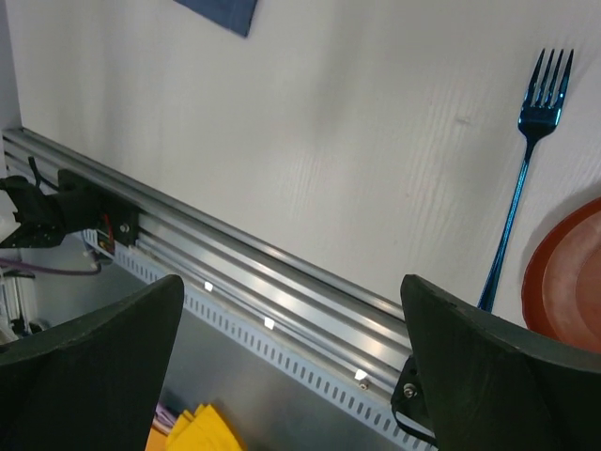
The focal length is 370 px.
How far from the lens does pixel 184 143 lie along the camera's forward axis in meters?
0.441

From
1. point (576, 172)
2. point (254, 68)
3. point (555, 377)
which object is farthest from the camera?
point (254, 68)

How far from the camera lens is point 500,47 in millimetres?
250

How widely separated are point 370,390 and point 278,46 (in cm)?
35.8

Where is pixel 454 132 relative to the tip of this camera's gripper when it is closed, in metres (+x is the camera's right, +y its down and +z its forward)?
(0.121, -0.093, 0.131)

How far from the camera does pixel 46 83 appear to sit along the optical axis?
0.569 meters

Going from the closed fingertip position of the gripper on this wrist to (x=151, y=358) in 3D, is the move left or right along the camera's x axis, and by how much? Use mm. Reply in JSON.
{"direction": "left", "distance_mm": 43}

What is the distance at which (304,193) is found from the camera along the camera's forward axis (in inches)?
14.51

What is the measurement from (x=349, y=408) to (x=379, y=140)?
29.5 centimetres

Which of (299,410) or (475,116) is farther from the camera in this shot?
(299,410)

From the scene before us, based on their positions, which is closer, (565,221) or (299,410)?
(565,221)

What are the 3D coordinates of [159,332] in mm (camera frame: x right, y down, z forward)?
(-47, 35, 122)

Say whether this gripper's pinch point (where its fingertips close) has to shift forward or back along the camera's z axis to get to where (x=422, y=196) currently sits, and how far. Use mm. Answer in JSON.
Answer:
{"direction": "forward", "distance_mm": 157}

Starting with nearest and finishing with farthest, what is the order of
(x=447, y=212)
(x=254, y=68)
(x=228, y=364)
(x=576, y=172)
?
1. (x=576, y=172)
2. (x=447, y=212)
3. (x=254, y=68)
4. (x=228, y=364)

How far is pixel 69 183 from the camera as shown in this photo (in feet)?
1.946

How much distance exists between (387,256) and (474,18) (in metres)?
0.196

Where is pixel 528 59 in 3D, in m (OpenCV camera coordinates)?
(0.153, -0.113, 0.244)

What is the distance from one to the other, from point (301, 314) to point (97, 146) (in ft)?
1.289

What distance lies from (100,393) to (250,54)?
0.343 metres

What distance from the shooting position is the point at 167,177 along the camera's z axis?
47.3 cm

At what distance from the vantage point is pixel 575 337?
0.906 feet

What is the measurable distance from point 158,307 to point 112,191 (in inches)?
19.41

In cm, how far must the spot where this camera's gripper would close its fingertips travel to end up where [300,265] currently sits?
25.0

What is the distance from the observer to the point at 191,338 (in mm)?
540

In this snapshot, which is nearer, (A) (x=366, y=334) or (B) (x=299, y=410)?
(A) (x=366, y=334)

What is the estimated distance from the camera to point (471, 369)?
9.1cm

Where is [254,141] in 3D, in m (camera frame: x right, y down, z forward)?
(-0.048, -0.091, 0.384)
